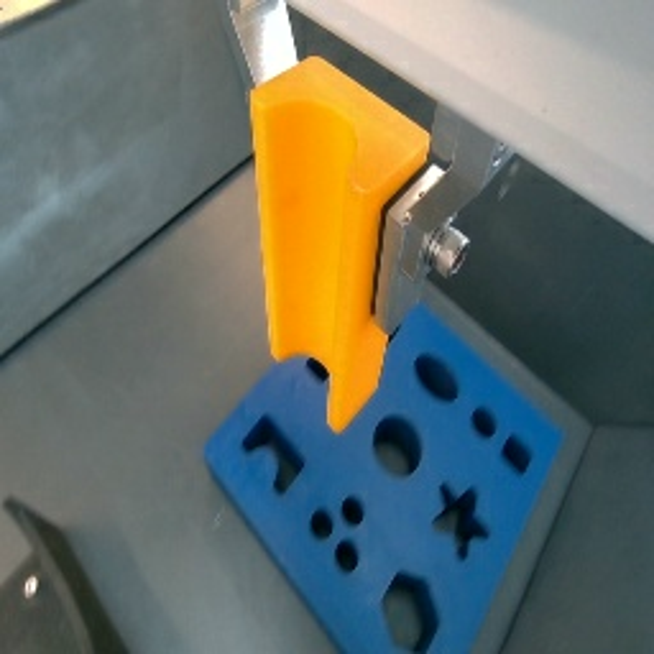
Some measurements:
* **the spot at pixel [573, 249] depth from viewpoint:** 37 centimetres
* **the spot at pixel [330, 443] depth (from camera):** 34 centimetres
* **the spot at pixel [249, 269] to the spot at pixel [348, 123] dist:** 39 centimetres
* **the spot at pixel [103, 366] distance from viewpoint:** 42 centimetres
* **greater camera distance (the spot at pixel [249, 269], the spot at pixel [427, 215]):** the spot at pixel [249, 269]
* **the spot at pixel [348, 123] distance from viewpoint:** 11 centimetres
